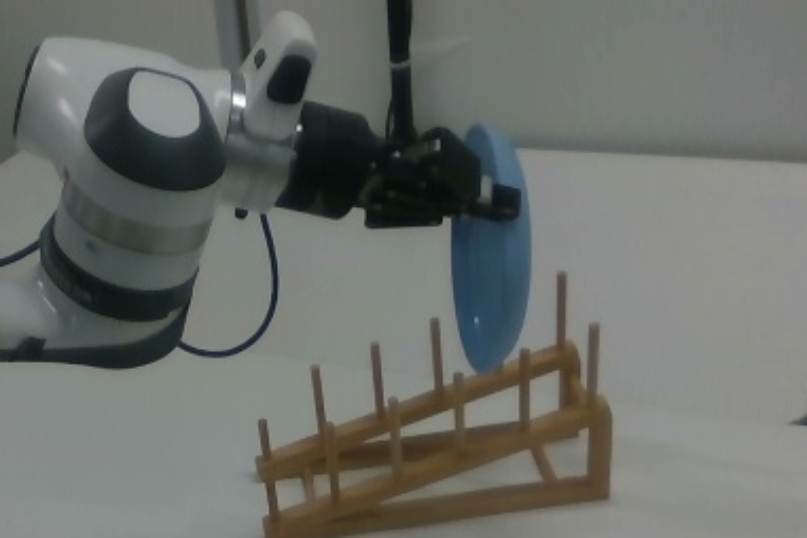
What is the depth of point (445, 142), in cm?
85.8
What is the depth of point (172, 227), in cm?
76.7
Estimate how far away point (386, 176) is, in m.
0.885
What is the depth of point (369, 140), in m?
0.869
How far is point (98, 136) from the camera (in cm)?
75.5
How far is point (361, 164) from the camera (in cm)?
86.6
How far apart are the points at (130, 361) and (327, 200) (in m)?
0.179
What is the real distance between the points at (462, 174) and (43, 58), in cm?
29.0
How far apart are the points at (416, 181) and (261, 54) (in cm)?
13.7
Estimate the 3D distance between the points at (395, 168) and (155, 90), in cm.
18.5
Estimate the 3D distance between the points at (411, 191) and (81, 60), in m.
0.244
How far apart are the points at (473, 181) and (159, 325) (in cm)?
24.8
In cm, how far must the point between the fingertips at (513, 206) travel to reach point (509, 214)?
1.5
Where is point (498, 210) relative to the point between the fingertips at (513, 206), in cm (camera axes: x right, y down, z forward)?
-1.4, 0.5, -1.4
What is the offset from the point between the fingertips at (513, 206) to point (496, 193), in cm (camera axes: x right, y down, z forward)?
-1.7, -0.6, -2.0
